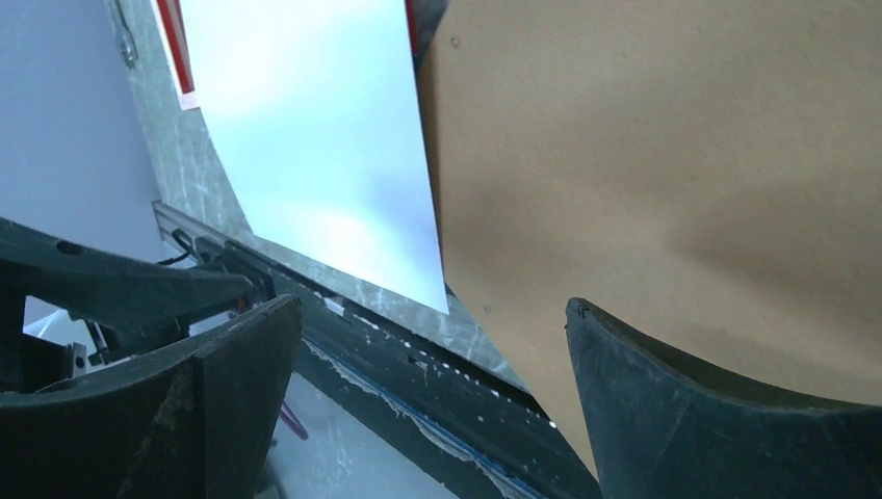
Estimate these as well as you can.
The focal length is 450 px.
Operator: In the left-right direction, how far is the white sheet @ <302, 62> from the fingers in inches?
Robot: Left by 3.7 inches
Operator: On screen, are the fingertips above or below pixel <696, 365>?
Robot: Above
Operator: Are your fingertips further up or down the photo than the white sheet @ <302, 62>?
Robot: Down
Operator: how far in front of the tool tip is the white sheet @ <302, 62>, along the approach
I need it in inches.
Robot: 8.0 inches
